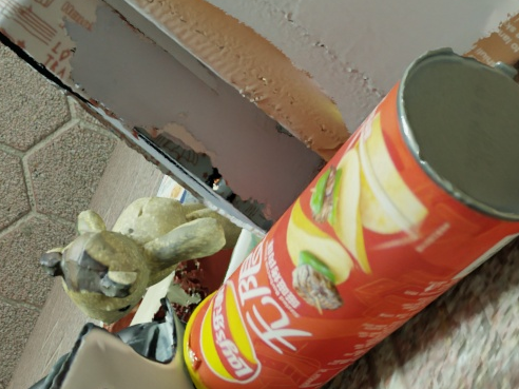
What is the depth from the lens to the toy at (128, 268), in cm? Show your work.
Opposite edges: (74, 302), (214, 210)
Physical span across the line of sight ≈ 10.3 cm
Apparent span = √((214 - 74)² + (302 - 210)²) = 168 px
Focal length ≈ 970 px
Distance = focal length × physical span / apparent span = 970 × 10.3 / 168 = 59.5 cm
